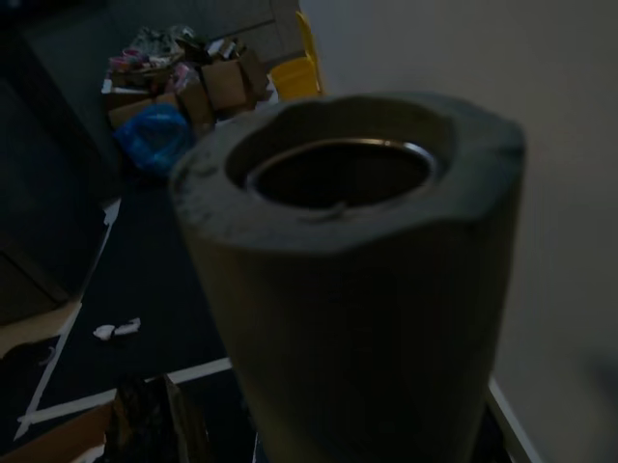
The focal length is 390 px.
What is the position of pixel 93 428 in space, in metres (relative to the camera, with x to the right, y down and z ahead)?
(-0.440, 0.406, 0.803)

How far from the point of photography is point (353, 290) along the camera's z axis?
6.2 centimetres

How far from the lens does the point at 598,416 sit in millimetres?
427

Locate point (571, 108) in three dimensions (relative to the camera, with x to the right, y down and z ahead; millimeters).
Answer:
(216, -100, 326)

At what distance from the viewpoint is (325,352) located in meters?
0.07

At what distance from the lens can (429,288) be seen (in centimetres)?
6.4

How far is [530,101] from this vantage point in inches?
14.72

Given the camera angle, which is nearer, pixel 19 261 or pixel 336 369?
pixel 336 369

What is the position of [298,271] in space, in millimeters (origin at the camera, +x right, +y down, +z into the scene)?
(-2, 7, 61)

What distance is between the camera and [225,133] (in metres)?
0.09

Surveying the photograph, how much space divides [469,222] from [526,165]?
40.9cm

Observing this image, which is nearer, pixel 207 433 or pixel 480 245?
pixel 480 245

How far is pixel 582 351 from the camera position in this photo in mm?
418

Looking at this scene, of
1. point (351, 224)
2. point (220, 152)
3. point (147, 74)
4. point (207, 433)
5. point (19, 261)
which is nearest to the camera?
point (351, 224)

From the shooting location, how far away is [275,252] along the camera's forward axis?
61 millimetres

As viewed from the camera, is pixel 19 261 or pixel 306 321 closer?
pixel 306 321

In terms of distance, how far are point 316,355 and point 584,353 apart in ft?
1.52

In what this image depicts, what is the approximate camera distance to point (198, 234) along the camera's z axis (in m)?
0.07

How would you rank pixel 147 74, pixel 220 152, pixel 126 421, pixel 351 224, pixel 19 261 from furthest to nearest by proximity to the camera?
pixel 147 74
pixel 19 261
pixel 126 421
pixel 220 152
pixel 351 224

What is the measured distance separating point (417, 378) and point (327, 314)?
23 mm

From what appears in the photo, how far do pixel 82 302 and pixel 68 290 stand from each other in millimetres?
59

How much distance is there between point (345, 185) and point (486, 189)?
0.04 m

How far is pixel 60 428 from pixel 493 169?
97.5cm
